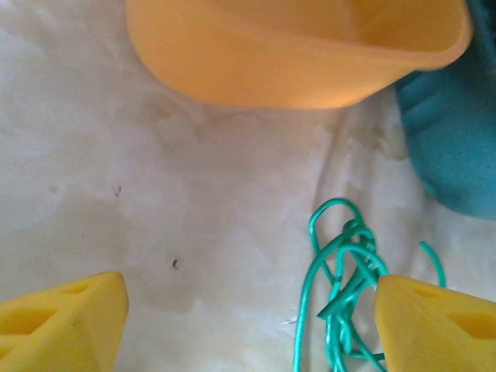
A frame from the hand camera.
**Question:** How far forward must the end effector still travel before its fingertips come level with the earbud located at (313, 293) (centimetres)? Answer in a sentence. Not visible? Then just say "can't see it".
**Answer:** can't see it

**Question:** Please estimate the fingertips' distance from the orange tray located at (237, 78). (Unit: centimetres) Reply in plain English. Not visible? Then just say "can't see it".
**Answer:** Straight-line range from the fingertips to the orange tray located at (237, 78): 7.9 centimetres.

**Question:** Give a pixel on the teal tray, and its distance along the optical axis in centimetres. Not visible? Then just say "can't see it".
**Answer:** (469, 156), 16.1 centimetres

